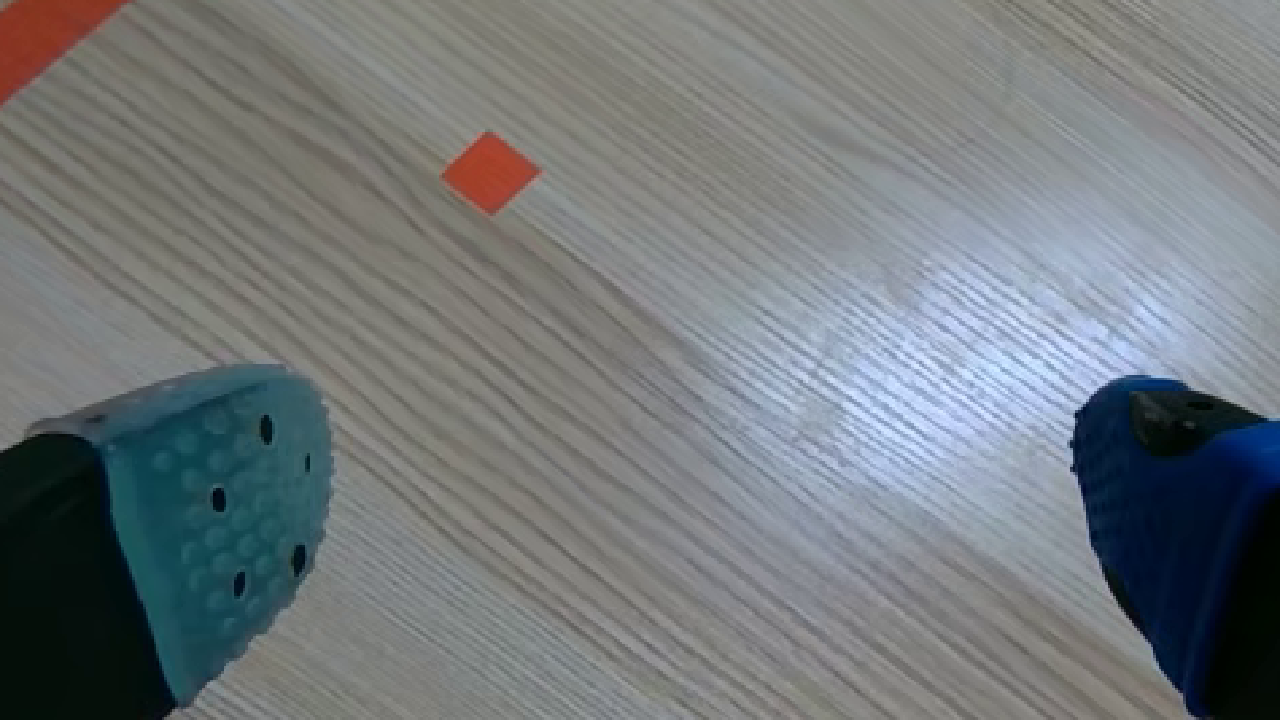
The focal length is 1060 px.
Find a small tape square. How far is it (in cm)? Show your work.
Pixel: (489, 168)
Edges: (463, 148), (513, 197)
Size in the image = √((513 − 463)² + (197 − 148)²) = 70 px
Physical size ≈ 2.0 cm
Distance from the camera = focal length × physical size / size in the image = 1060 × 2.0 / 70 = 30.3 cm
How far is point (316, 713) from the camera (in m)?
0.253
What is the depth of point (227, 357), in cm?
27.1
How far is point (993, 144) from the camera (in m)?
0.343
